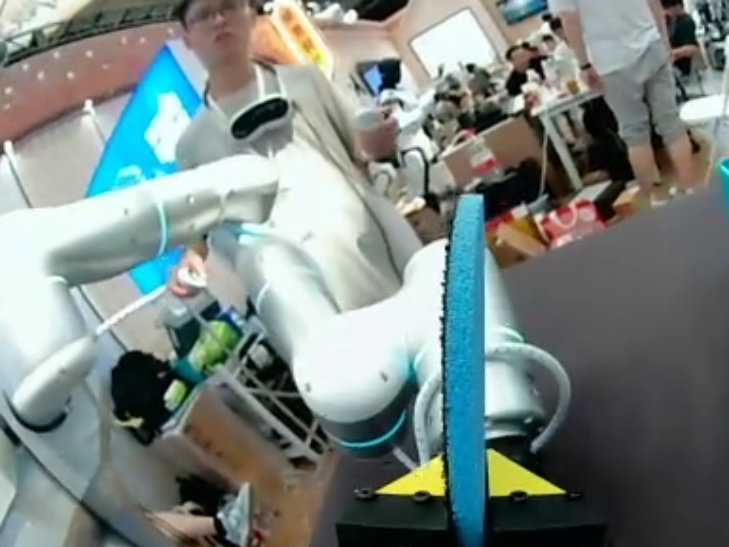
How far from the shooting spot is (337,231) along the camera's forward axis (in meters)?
0.89

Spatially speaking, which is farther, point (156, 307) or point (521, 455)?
point (156, 307)

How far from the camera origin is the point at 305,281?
510 mm

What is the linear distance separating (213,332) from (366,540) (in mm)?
2040

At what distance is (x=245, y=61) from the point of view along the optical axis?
0.83m

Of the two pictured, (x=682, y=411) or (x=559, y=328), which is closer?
(x=682, y=411)

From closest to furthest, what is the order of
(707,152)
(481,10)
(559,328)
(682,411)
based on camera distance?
1. (682,411)
2. (559,328)
3. (707,152)
4. (481,10)

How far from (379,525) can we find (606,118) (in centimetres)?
264.6

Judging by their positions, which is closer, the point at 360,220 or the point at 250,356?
the point at 360,220

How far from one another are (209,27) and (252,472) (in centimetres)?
197.9

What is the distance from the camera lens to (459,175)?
2.44 m

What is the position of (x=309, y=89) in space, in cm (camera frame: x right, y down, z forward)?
(-16.6, -47.0, 95.7)

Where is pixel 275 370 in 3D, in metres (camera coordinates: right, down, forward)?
(-0.520, 0.525, 2.178)

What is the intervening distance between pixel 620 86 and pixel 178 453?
2836 millimetres

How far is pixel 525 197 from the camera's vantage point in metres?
2.20

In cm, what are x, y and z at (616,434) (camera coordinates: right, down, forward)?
(23.9, 15.9, 30.9)

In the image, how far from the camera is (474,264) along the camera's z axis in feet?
0.31

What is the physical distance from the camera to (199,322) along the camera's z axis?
1.96 metres

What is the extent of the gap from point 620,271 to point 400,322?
0.37 metres

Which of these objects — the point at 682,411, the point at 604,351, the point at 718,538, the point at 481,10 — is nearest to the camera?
the point at 718,538

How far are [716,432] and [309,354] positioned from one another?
38.4 centimetres

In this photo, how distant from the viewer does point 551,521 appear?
0.06 meters

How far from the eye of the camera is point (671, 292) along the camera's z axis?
0.39 meters
